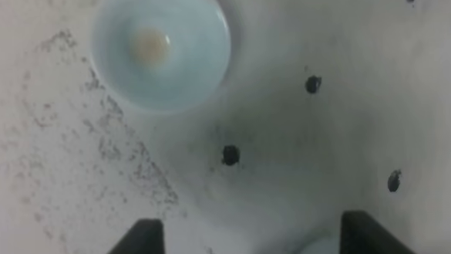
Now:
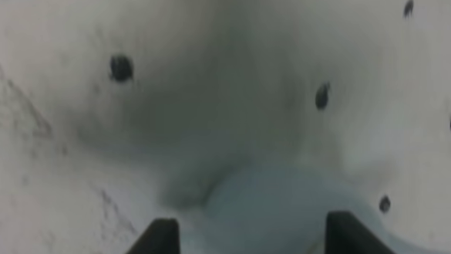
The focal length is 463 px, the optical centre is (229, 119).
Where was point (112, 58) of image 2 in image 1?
[225, 147]
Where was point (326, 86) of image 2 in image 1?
[397, 173]
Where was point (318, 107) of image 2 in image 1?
[390, 191]
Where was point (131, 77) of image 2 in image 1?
[237, 162]
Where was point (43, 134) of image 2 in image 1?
[172, 202]
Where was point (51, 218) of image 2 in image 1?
out of view
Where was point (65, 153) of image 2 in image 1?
[185, 217]
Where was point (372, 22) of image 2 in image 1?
[439, 119]
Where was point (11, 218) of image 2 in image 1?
out of view
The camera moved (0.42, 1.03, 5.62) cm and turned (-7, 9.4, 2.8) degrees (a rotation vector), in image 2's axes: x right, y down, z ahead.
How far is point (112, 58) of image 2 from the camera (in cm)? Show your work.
In image 1: (225, 147)
Lens distortion: small
Without the rotation = (225, 147) rotated by (7, -9.4, -2.8) degrees = (148, 92)
Shift in x = 148 - 112 = 36 px
Pixels from centre = 148 - 229 = -81 px
Depth = (focal length × move right - pixels from centre × move ahead) / shift = (463 × 0.42 - (-81) × 5.62) / 36 = (194.46 - (-455.22)) / 36 = 649.68 / 36 = 18.0 cm
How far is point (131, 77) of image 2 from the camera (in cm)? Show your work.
In image 1: (237, 162)
Lens distortion: small
Without the rotation = (237, 162) rotated by (7, -9.4, -2.8) degrees = (161, 107)
Shift in x = 161 - 131 = 30 px
Pixels from centre = 161 - 229 = -68 px
Depth = (focal length × move right - pixels from centre × move ahead) / shift = (463 × 0.42 - (-68) × 5.62) / 30 = (194.46 - (-382.16)) / 30 = 576.62 / 30 = 19.2 cm
